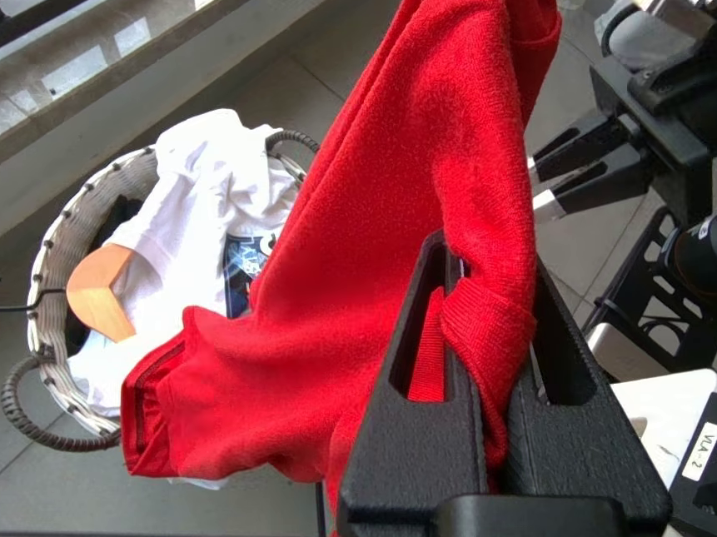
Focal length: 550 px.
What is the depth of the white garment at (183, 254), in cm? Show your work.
Actual size ≈ 37.4 cm
Opposite edges: (104, 414), (247, 128)
Size in pixels = √((247 − 104)² + (414 − 128)²) = 320 px
Depth = focal length × actual size / size in pixels = 550 × 37.4 / 320 = 64.3 cm
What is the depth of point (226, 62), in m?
1.024
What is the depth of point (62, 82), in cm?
74.2
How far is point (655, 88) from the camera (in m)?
0.296
